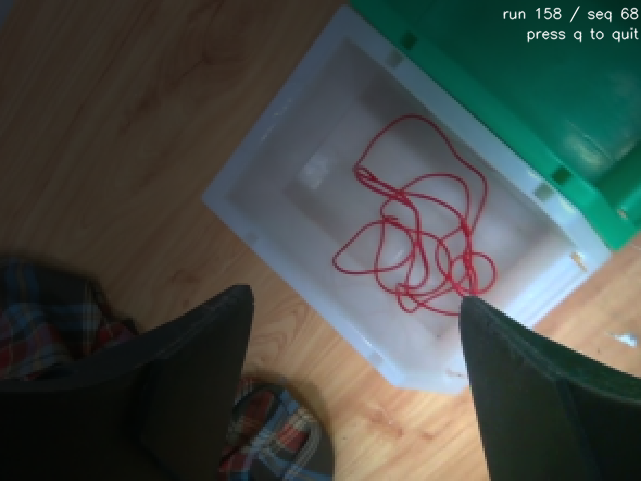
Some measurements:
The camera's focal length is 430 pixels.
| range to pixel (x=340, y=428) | 31.6 cm |
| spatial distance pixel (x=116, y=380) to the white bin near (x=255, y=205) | 17.7 cm |
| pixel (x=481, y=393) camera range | 11.7 cm |
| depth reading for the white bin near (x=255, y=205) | 24.4 cm |
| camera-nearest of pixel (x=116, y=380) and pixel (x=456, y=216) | pixel (x=116, y=380) |
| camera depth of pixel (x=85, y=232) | 36.1 cm |
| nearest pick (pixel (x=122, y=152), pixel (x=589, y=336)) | pixel (x=589, y=336) |
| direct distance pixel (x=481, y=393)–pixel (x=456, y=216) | 16.6 cm |
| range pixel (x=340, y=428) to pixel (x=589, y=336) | 18.3 cm |
